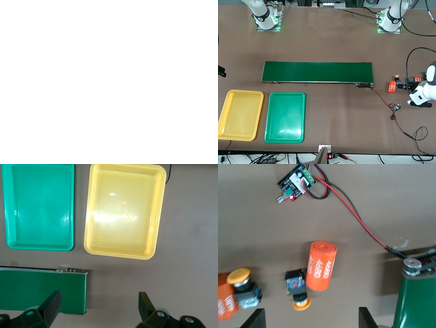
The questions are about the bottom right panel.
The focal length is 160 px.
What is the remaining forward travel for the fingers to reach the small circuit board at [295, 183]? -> Close to 8.7 cm.
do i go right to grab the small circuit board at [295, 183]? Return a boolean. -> false
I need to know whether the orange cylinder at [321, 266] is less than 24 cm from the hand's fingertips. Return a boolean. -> true
